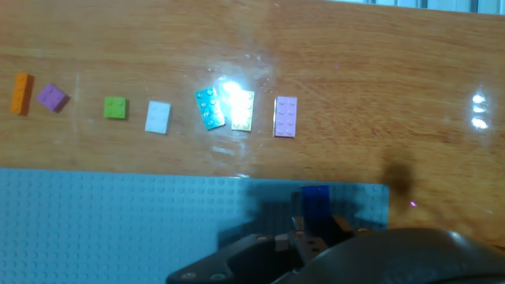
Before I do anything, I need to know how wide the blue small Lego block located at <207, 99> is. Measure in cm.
1.6 centimetres.
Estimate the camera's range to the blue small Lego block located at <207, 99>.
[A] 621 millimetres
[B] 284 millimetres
B
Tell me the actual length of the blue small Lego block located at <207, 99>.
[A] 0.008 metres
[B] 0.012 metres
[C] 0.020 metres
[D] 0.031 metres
D
